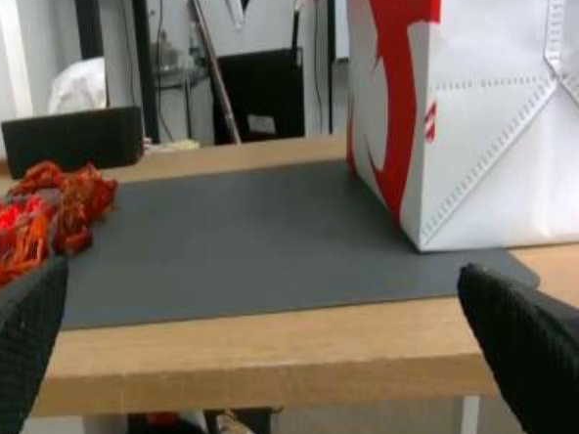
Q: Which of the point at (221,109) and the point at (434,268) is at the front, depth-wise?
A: the point at (434,268)
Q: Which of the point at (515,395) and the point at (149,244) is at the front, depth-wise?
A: the point at (515,395)
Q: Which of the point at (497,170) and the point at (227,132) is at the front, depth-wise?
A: the point at (497,170)
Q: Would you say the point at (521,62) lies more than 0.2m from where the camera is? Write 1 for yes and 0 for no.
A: 1
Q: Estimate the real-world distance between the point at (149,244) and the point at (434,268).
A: approximately 0.257m
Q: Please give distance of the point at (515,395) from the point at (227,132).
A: approximately 2.856m
